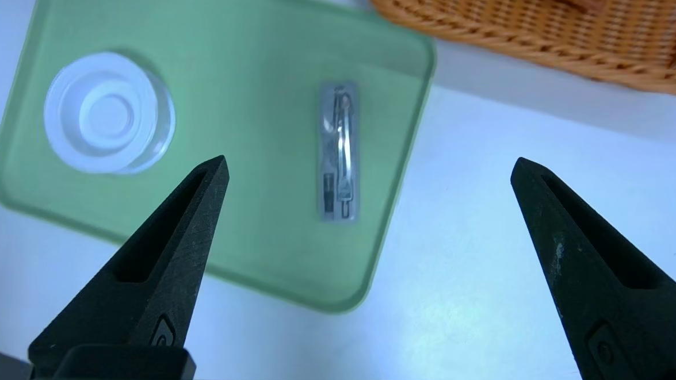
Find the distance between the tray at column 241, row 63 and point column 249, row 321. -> 241 millimeters.
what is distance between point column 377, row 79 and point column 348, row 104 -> 38 millimeters.
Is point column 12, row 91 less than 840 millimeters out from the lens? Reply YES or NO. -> YES.
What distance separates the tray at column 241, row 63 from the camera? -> 347 millimeters.
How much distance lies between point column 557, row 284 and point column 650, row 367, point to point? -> 31 millimeters.
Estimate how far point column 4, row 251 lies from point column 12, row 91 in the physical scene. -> 159 millimeters.
